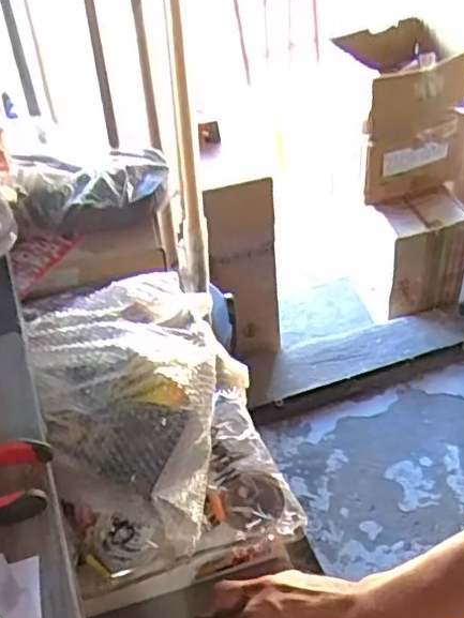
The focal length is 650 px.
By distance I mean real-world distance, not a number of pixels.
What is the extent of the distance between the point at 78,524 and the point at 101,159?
53.6 centimetres

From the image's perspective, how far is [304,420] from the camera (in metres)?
1.77

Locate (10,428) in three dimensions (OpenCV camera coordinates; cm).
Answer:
(-14.9, 8.1, 43.0)

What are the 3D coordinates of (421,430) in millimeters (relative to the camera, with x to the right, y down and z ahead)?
(512, 327, 1712)

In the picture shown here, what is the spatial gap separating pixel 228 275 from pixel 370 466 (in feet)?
2.04

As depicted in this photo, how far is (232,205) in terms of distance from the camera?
1608 millimetres

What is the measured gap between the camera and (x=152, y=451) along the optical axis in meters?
0.53

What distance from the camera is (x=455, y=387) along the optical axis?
1.81 metres

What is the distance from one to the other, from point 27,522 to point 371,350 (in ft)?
5.35

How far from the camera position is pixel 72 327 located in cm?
60.1

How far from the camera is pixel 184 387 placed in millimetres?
553

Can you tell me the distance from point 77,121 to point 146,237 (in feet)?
0.86

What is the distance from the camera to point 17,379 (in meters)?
0.46

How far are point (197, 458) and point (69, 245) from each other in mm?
345

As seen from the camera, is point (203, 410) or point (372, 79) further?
point (372, 79)

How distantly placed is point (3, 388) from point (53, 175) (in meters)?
0.40

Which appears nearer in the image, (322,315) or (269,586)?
(269,586)

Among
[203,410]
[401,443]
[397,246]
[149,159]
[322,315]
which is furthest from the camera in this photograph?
[322,315]

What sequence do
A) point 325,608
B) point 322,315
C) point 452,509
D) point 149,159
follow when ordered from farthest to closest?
point 322,315 > point 452,509 > point 149,159 > point 325,608

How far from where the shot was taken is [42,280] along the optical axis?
2.513 ft

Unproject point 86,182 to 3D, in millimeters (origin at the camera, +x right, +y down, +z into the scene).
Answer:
(-176, -149, 819)

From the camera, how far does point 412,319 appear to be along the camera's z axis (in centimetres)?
200.5
